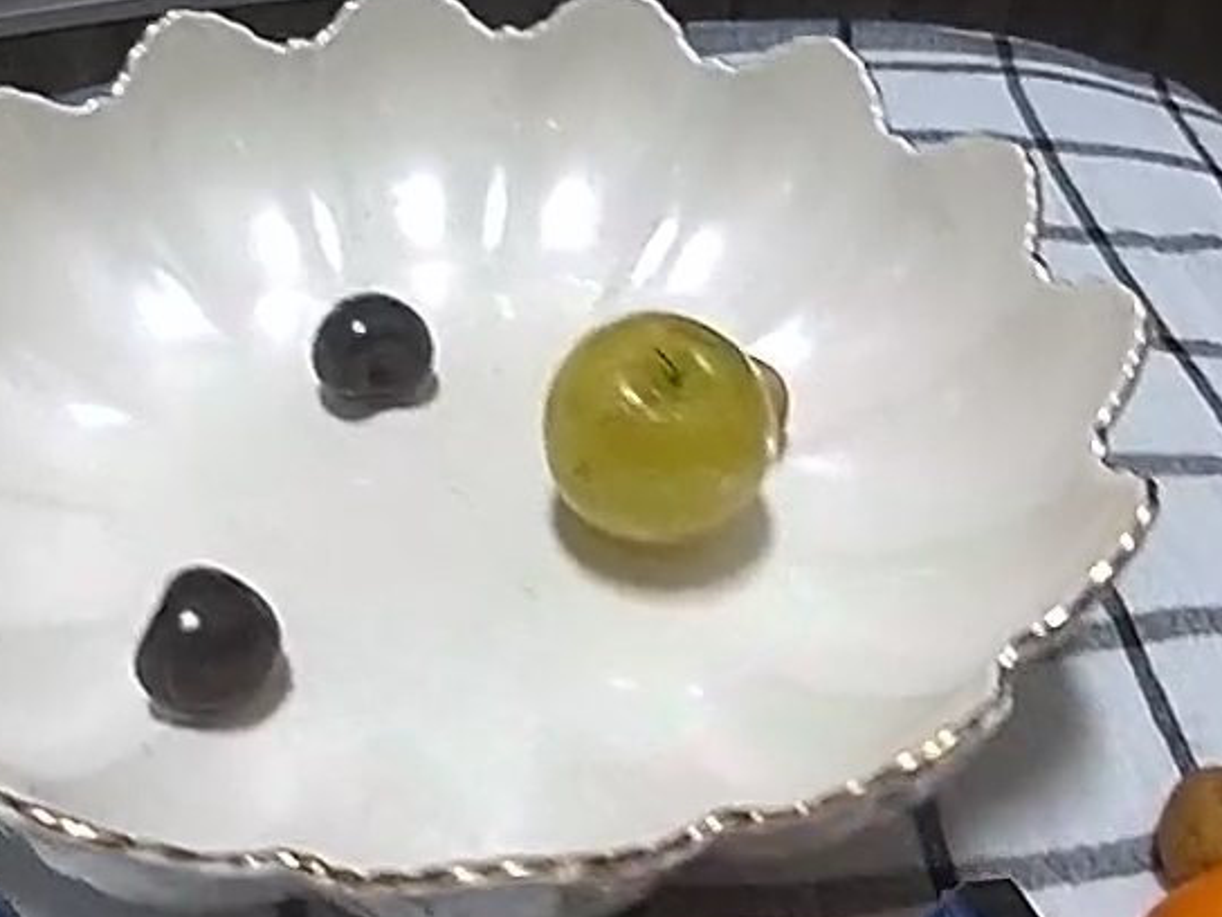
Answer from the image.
If fog creeps into the image from the bottom edge, which of the green grape seen at 668,428 or the dark cherry seen at 207,650 is swallowed first? Answer: the dark cherry
A vertical line sweeps across the photo from right to left. Which does it reach last, the green grape seen at 668,428 or the dark cherry seen at 207,650? Answer: the dark cherry
With x increasing rightward in the image, would sorting the list [the dark cherry seen at 207,650, the green grape seen at 668,428] by descending x leave it unchanged? Answer: no
